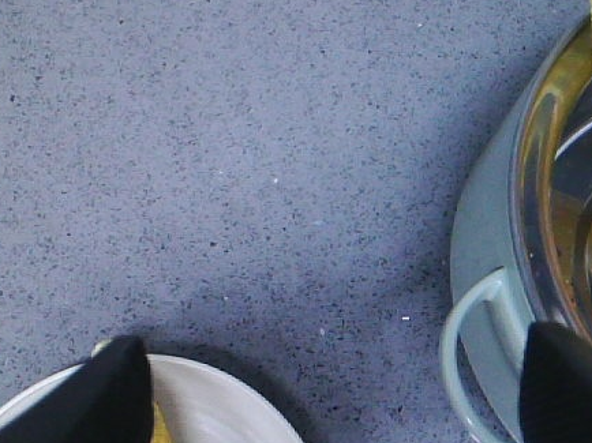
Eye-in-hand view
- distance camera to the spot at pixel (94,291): 38.7 cm
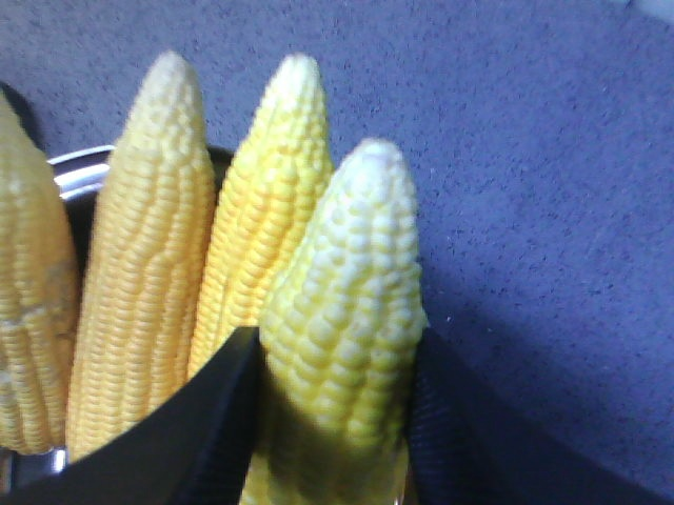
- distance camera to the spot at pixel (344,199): 10.2 cm
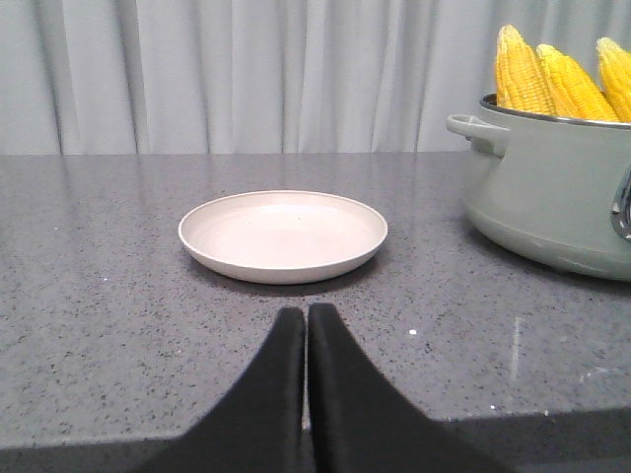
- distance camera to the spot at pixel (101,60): 78.7 cm
